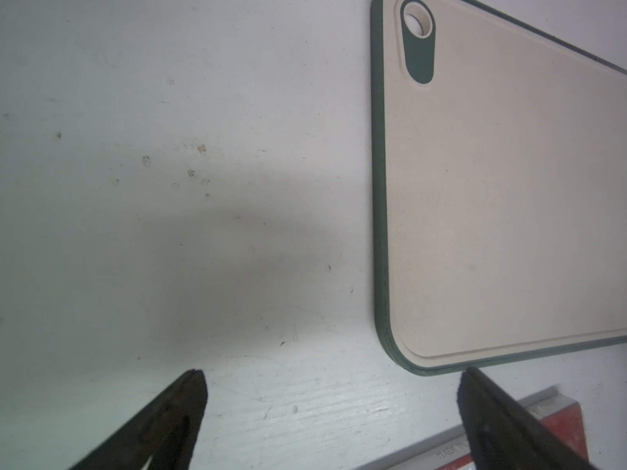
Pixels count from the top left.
Compared with the spot at (174, 444), the spot at (148, 398) is farther from the lens by 2 in.
In camera coordinates, the spot at (238, 288) has a depth of 6 in.
The spot at (196, 314) has a depth from the camera of 6 in.
The estimated depth of the spot at (109, 329) from the camera is 5 in.
The spot at (234, 35) lies at a distance from the spot at (196, 314) of about 6 in.
The spot at (369, 455) sits 6 in from the camera.
The estimated depth of the spot at (234, 35) from the camera is 6 in.
Straight-line distance, the spot at (369, 455) to the spot at (148, 398): 5 in.
